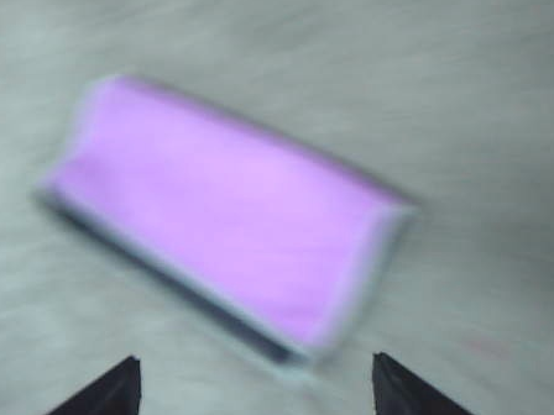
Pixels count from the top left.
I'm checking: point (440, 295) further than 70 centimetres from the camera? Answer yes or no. no
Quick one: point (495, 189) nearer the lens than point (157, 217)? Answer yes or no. yes
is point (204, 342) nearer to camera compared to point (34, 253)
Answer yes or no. yes
